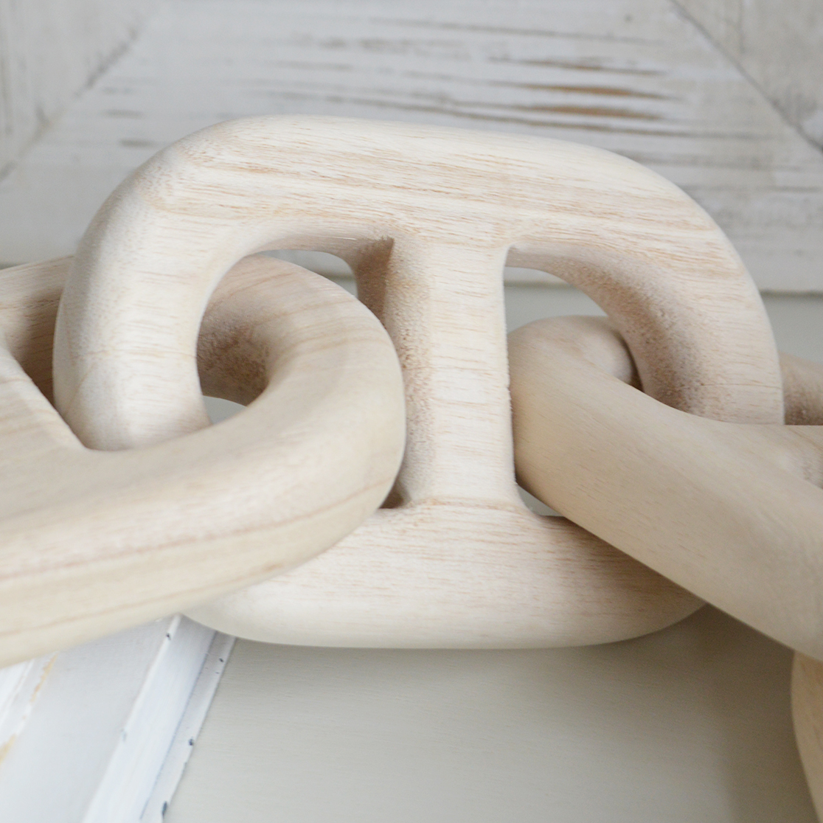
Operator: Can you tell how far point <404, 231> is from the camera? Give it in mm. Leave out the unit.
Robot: 355
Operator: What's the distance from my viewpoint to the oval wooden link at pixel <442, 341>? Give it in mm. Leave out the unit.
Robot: 354
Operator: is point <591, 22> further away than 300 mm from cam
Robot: Yes
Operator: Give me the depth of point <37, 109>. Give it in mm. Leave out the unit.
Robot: 514
